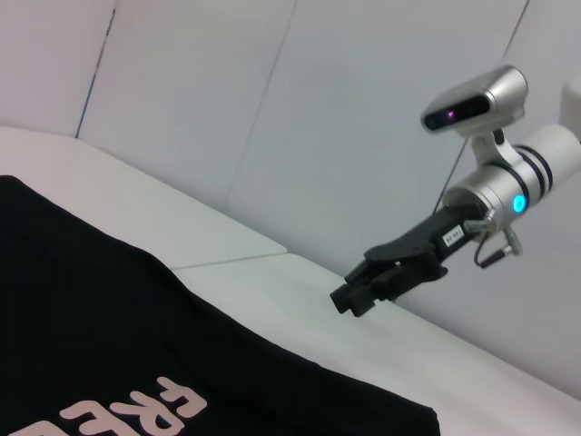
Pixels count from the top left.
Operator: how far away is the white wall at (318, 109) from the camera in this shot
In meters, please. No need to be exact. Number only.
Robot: 0.97
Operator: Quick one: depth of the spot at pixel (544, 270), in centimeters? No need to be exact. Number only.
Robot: 83
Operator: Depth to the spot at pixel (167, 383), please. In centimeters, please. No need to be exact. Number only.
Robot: 44
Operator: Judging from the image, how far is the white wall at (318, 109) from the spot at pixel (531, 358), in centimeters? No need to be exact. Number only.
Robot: 53
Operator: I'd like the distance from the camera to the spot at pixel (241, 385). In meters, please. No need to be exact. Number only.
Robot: 0.47
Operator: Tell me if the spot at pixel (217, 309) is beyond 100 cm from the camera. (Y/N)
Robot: N
